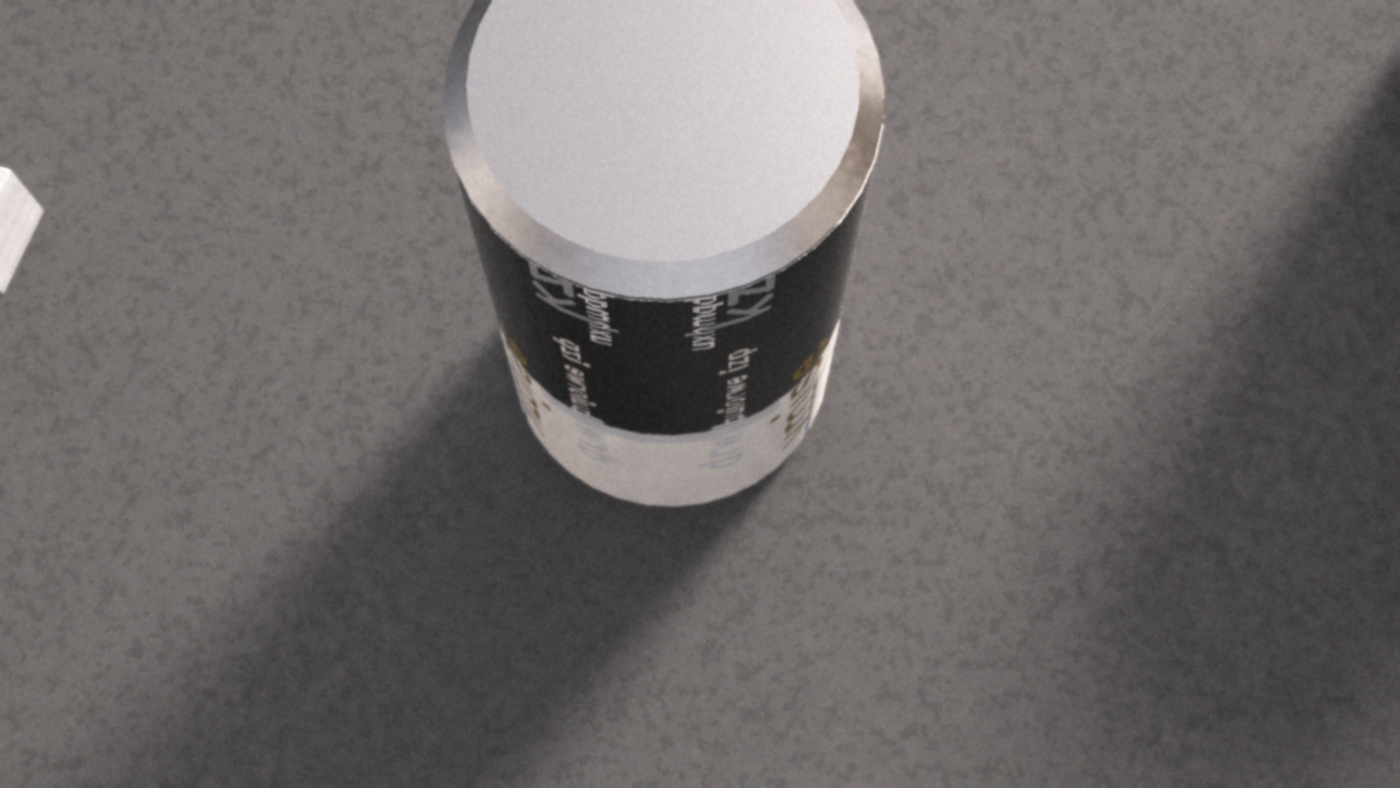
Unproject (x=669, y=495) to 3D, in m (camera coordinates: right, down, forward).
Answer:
(-0.006, 0.020, 0.353)

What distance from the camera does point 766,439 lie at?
1.106 feet

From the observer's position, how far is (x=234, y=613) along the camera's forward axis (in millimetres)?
358

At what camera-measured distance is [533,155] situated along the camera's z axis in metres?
0.26

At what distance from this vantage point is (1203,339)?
379mm

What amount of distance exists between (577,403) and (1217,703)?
0.14 meters

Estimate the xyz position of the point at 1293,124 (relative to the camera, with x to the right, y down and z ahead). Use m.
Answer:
(0.133, -0.060, 0.395)

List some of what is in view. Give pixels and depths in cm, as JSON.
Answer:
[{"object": "can", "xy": [666, 222], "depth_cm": 25.3}]

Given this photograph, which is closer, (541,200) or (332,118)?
(541,200)

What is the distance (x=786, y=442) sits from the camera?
35.2 centimetres

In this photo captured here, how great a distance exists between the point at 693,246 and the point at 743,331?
2.5cm

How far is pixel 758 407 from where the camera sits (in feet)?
1.03

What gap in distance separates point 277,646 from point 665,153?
0.504ft

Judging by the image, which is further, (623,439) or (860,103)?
(623,439)

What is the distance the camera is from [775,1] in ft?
0.87

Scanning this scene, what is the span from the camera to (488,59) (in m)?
0.26

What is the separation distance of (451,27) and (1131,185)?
15.7 centimetres

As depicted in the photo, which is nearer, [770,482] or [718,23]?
[718,23]
